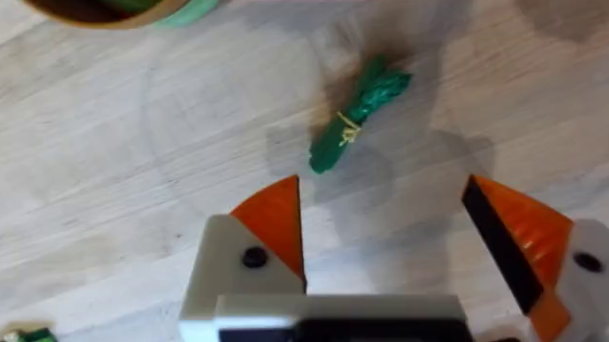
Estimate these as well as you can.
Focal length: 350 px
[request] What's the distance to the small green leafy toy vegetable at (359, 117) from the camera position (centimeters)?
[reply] About 27 cm
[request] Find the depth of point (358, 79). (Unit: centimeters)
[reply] About 28 cm
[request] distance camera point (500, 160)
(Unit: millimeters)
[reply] About 287 mm
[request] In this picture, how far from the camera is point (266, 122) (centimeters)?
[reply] About 29 cm
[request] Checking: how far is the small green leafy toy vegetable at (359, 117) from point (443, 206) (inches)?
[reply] About 4 in
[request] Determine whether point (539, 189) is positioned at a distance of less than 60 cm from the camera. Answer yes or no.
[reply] Yes
